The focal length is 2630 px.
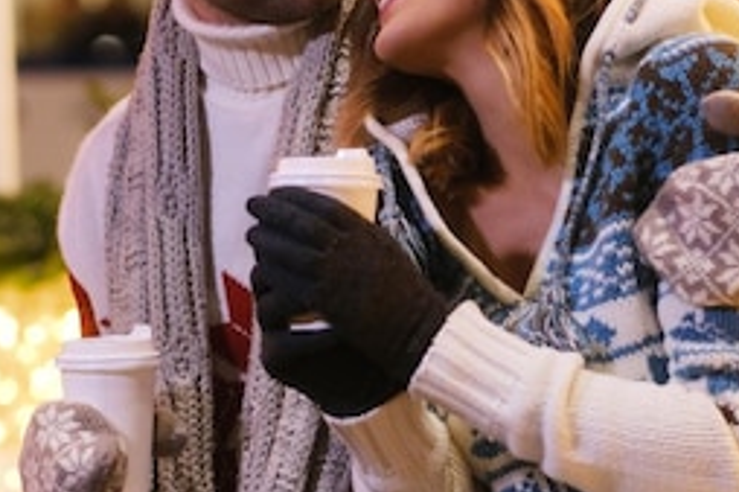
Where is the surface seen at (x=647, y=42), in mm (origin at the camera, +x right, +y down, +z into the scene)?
(283, -207, 2671)

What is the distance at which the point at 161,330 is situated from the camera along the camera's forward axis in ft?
10.2

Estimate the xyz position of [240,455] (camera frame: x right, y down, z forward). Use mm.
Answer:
(-151, 245, 3111)

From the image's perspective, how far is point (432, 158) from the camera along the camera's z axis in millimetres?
2905

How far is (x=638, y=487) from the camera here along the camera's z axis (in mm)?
2510

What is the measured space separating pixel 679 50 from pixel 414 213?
0.40 meters

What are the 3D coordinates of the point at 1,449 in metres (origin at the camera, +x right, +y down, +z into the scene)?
(-0.90, 0.50, 6.50)

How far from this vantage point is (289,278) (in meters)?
2.57

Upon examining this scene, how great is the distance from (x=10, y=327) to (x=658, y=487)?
164 inches

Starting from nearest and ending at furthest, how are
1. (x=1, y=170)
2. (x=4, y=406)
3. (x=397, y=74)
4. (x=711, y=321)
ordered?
(x=711, y=321) → (x=397, y=74) → (x=4, y=406) → (x=1, y=170)

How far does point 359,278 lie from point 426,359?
0.34ft

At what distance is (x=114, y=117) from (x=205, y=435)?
509 mm

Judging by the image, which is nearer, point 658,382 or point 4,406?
point 658,382

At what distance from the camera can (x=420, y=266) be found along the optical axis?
2.89 m

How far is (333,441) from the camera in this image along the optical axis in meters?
2.98

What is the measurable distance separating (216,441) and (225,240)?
0.80 feet

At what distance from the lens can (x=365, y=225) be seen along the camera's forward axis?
2.58 meters

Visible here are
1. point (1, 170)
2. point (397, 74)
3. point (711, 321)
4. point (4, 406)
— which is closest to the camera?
point (711, 321)

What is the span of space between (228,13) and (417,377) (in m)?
0.79

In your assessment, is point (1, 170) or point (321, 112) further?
point (1, 170)

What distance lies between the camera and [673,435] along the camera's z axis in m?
2.47

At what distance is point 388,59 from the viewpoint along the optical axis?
2.85 metres

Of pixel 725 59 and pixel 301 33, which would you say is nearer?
pixel 725 59
